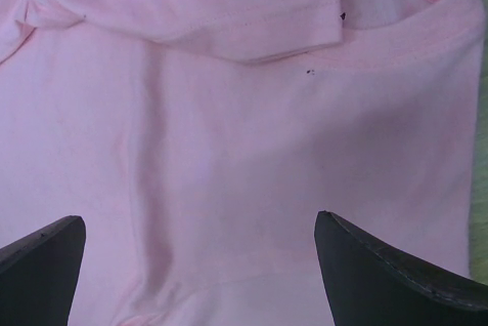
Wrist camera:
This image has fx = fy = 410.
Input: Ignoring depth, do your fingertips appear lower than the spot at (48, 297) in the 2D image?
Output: No.
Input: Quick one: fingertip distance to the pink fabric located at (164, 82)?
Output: 11.3 centimetres.
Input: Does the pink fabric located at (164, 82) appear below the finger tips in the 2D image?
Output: No.
